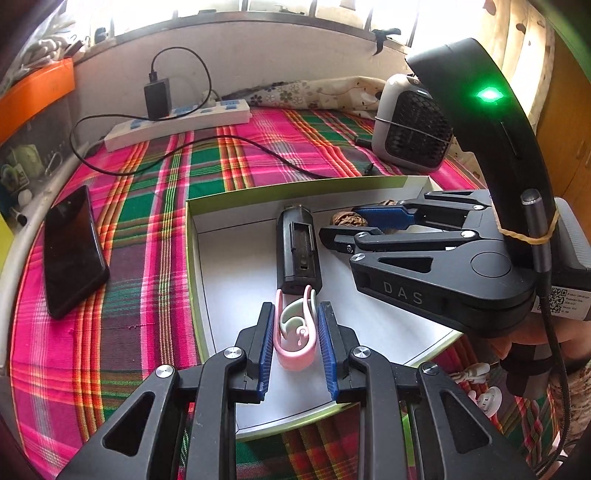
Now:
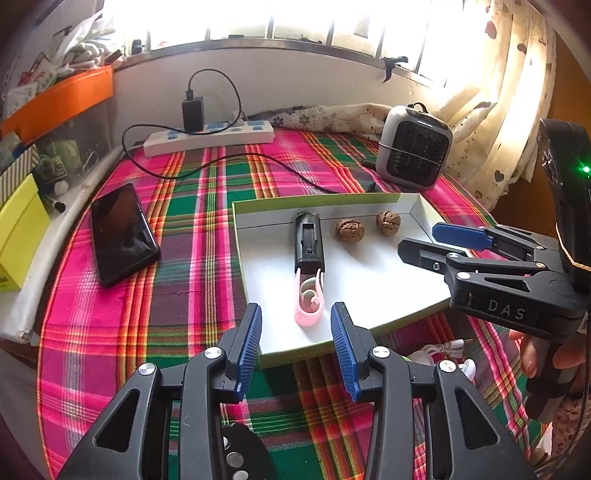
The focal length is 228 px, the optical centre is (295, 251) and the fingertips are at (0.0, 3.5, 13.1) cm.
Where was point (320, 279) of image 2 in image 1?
[309, 300]
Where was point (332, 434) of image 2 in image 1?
out of view
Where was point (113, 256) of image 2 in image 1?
[61, 279]
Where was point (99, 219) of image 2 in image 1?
[54, 232]
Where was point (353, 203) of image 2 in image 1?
[349, 190]
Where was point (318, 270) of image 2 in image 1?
[306, 288]
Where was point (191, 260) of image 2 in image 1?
[142, 282]
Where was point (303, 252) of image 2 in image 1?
[294, 266]
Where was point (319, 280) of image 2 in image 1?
[308, 301]
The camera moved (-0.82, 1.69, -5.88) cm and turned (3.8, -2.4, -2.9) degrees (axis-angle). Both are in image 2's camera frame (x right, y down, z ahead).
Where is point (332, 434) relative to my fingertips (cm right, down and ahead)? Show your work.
Match in image 1: out of view, so can't triangulate
Depth by eye: about 11.7 cm
Right of the camera: about 2.5 cm
Down from the camera: about 12.5 cm
Offset = (right, down, depth) - fingertips = (2.5, 12.5, 11.7) - (0.0, 3.5, 13.1) = (2.5, 9.0, -1.4) cm
Is that point where the fingertips would close? no
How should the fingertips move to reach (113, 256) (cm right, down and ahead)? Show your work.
Match in image 1: (61, 279)
Lens distortion: too large to triangulate
Depth by eye: about 17.7 cm
Right of the camera: about -18.5 cm
Down from the camera: about 0.5 cm
Offset = (right, down, depth) - fingertips = (-18.5, 0.5, 17.7) - (0.0, 3.5, 13.1) = (-18.5, -3.0, 4.6) cm
Is that point where the fingertips would close? no
